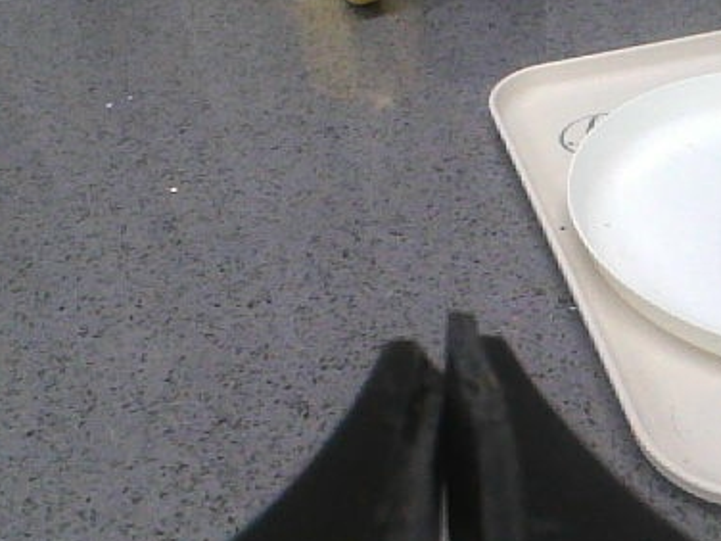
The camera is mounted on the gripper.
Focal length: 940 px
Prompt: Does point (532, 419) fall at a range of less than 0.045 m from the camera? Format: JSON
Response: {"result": false}

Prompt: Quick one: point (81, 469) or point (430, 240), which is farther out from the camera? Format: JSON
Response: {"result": "point (430, 240)"}

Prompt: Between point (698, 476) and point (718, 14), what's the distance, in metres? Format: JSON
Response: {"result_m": 0.328}

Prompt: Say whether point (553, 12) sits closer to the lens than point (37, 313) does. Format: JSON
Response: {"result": false}

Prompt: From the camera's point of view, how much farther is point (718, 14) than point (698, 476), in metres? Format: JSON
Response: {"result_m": 0.234}

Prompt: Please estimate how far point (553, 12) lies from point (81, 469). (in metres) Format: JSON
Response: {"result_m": 0.366}

